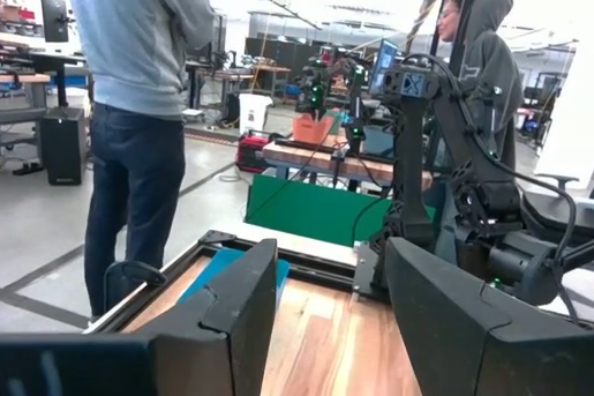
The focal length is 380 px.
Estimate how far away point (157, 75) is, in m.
1.171
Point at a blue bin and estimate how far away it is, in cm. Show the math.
Location: (380, 137)
Opposite edges: (376, 155), (380, 126)
Apparent size = √((380 - 376)² + (155 - 126)²) = 29 px
True size ≈ 14.3 cm
Distance from the camera = focal length × true size / apparent size = 380 × 14.3 / 29 = 187.4 cm
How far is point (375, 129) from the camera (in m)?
1.865
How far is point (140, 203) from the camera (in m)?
1.284
